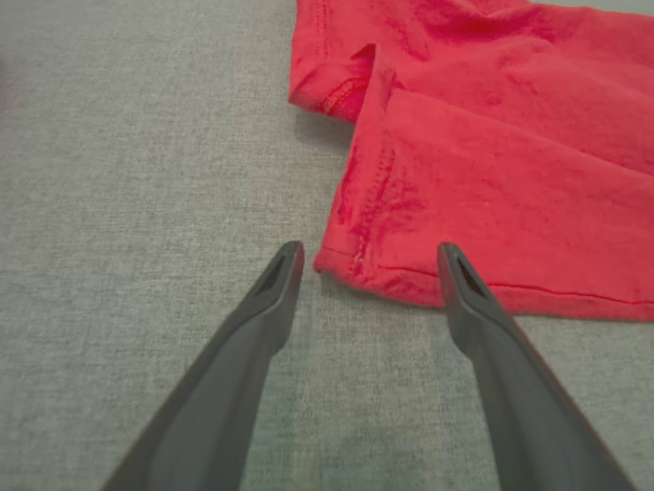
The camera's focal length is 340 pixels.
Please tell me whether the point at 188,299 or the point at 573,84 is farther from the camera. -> the point at 573,84
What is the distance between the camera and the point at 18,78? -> approx. 18.0 cm
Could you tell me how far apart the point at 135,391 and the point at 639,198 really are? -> approx. 20.0 cm
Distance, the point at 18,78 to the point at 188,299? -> approx. 16.8 cm
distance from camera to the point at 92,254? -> approx. 12.9 cm
